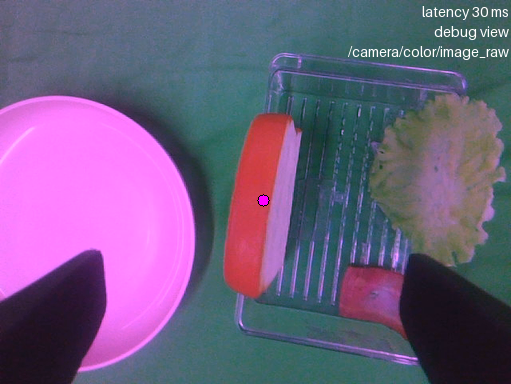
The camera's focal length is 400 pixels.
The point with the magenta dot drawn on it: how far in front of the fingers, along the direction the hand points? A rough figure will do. About 8 centimetres.
